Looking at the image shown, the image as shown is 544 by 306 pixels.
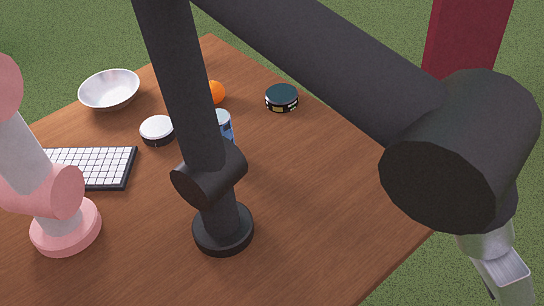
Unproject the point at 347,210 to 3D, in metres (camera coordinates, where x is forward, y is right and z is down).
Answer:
(0.986, 0.154, 0.117)

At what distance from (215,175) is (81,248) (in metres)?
0.361

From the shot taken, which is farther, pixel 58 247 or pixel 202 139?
pixel 58 247

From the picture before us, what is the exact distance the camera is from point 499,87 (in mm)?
369

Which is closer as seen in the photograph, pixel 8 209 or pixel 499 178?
pixel 499 178

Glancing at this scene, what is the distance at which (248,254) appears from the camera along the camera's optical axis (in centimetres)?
93.0

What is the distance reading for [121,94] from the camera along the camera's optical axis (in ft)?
4.260

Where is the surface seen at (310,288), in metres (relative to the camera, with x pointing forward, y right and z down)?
(0.872, 0.070, 0.245)

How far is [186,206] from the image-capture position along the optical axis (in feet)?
3.353

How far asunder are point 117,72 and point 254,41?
95.6 centimetres

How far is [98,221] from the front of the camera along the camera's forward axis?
3.235 feet

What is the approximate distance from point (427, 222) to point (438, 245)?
5.513 ft

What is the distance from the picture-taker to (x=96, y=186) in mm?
1061

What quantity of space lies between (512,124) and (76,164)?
3.219ft

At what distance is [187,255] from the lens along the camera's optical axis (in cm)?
93.8

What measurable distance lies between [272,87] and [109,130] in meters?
0.422

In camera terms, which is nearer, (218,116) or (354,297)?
(354,297)

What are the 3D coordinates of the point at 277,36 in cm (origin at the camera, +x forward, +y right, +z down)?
(42.6, 0.5, -10.3)

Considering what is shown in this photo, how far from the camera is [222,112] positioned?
1.020 meters

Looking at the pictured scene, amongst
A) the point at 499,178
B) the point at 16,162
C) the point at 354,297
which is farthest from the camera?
the point at 354,297

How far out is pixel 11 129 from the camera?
2.481 feet

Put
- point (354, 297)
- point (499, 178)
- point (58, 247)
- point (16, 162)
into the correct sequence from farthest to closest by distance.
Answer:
point (58, 247) > point (354, 297) > point (16, 162) > point (499, 178)

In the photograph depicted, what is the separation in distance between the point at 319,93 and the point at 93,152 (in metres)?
0.848
